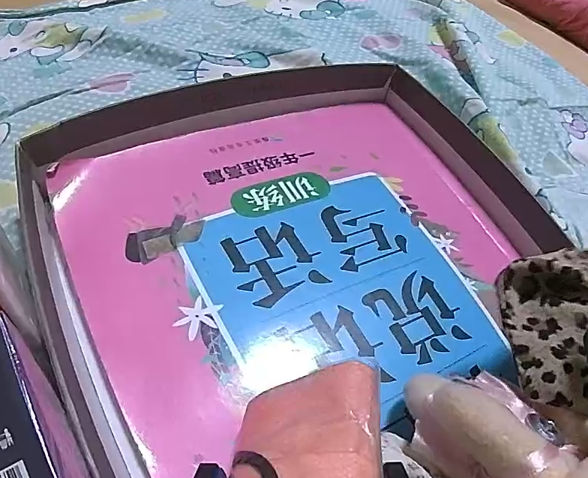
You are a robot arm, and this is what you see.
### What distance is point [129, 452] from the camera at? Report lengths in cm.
That's 13.7 cm.

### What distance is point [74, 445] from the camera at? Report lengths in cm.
I'd estimate 10.6 cm.

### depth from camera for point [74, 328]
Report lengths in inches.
6.3 in or so.

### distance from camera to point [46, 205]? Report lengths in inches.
The depth is 7.4 in.

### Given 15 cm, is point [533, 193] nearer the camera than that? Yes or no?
No

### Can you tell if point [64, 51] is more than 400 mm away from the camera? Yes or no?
No

